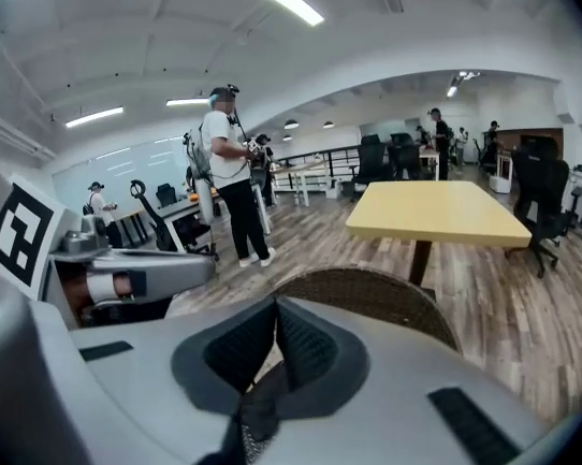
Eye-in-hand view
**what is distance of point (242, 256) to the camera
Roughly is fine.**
Point (242, 256) has a depth from the camera of 166 centimeters.

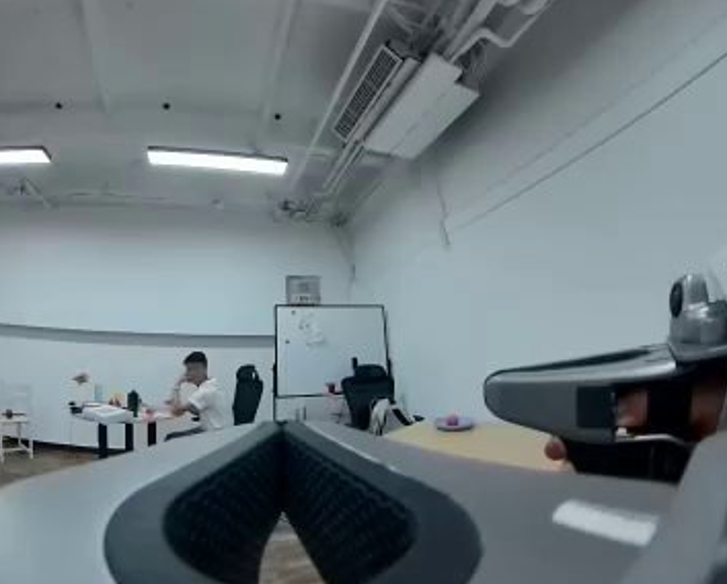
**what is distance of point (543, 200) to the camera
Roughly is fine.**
Point (543, 200) has a depth from the camera of 192 centimeters.

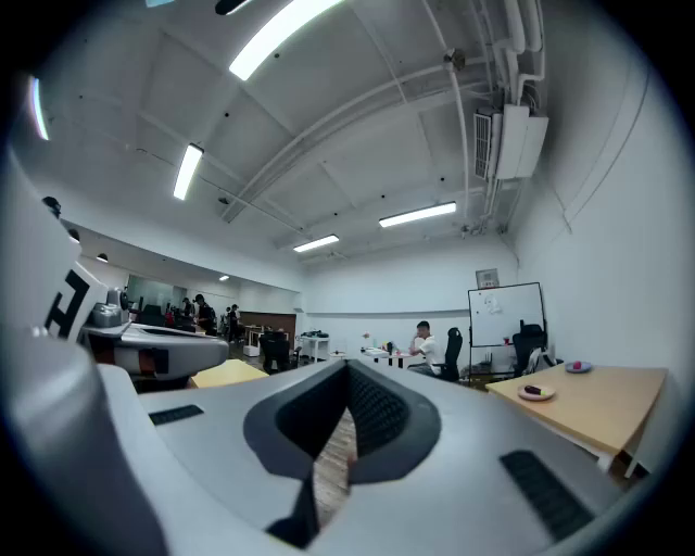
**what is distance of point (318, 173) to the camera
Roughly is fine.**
Point (318, 173) has a depth from the camera of 242 centimeters.

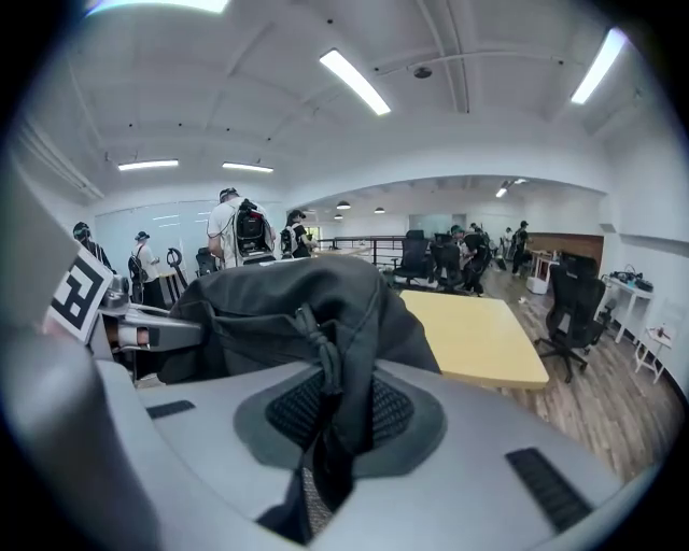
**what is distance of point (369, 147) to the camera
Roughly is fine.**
Point (369, 147) has a depth from the camera of 299 centimeters.

